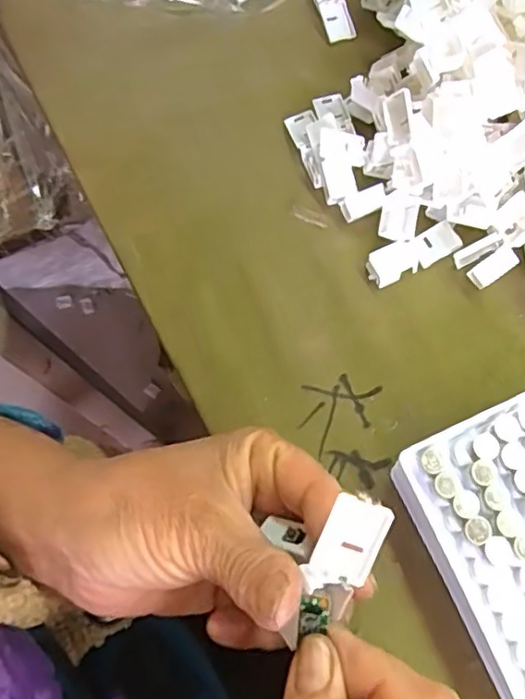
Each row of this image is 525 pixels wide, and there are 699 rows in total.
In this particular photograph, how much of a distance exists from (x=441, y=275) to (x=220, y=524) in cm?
18.6

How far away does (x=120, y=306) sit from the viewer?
1222 mm

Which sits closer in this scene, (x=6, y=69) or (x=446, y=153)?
(x=446, y=153)

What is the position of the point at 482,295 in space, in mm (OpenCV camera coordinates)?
(126, -31, 330)

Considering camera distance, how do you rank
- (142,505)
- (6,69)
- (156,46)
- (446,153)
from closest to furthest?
1. (142,505)
2. (446,153)
3. (156,46)
4. (6,69)

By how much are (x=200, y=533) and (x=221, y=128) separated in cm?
26.1

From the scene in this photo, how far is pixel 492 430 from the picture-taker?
271 millimetres

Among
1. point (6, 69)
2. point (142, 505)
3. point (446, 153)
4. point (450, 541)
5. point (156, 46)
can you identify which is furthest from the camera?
point (6, 69)

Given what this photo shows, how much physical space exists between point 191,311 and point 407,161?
147mm

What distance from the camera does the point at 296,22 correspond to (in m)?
0.40

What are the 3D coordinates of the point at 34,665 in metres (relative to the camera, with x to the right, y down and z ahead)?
(-0.092, 0.134, 0.303)

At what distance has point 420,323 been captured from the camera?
0.33 m

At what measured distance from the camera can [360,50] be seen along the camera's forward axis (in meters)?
0.40

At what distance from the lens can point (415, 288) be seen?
0.34m

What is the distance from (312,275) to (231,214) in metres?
0.06

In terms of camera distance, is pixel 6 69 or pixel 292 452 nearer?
pixel 292 452

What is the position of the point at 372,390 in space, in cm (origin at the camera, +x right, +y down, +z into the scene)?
(6.0, 2.0, 32.0)

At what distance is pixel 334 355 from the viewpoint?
32.9cm

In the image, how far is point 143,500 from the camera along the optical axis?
239 mm

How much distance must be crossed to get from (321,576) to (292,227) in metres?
0.21

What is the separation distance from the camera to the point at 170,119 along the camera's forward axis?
39.9 centimetres

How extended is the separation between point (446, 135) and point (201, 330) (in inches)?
6.73
